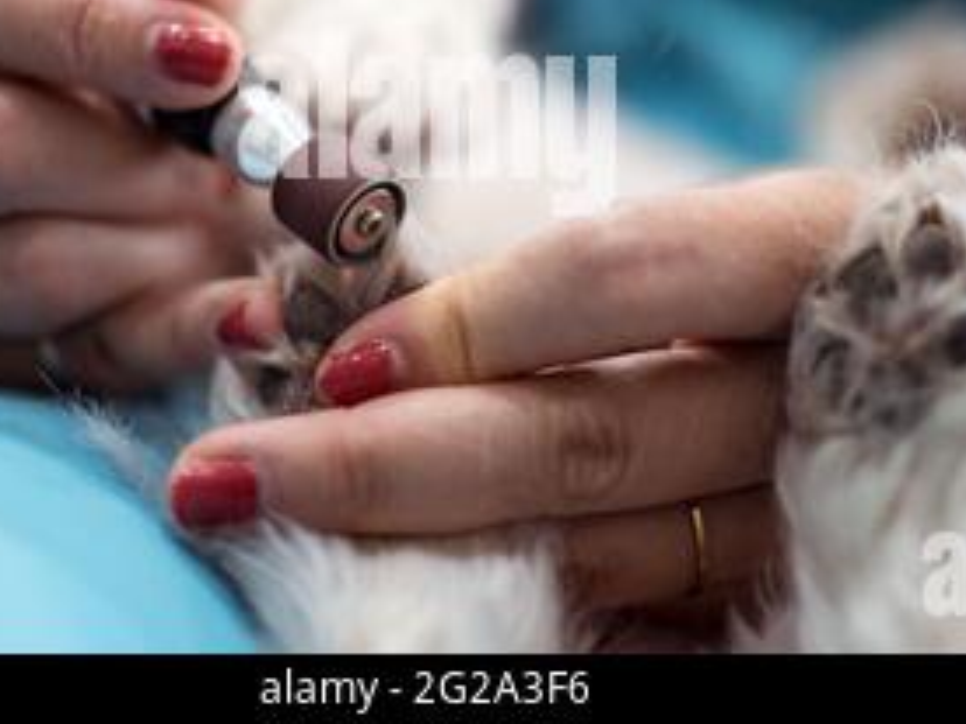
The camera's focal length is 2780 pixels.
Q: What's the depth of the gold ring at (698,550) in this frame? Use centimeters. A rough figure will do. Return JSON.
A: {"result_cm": 39}
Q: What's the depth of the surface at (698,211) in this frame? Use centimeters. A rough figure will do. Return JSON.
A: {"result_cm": 37}
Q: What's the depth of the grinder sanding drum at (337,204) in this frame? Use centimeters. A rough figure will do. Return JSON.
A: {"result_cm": 37}
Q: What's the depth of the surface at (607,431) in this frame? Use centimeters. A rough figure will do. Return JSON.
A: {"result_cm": 37}
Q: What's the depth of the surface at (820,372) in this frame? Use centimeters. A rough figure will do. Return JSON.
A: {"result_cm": 36}
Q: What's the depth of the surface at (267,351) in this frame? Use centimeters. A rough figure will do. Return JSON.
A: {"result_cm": 40}
